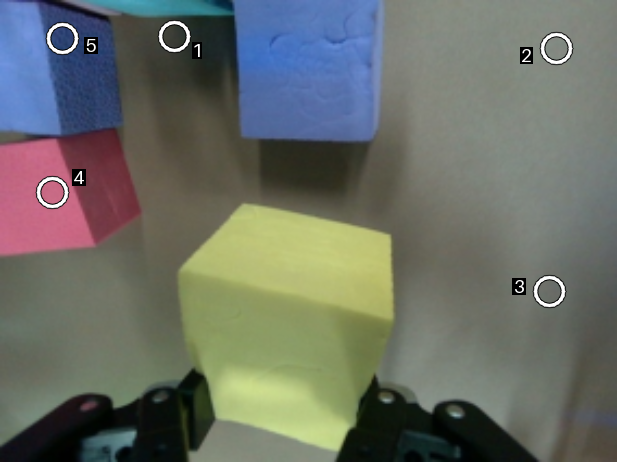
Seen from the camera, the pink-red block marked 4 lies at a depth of 19.5 centimetres.
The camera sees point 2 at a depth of 17.7 centimetres.
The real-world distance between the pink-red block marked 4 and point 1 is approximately 11.0 centimetres.
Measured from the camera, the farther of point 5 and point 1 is point 1.
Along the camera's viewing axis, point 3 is 22.1 centimetres out.
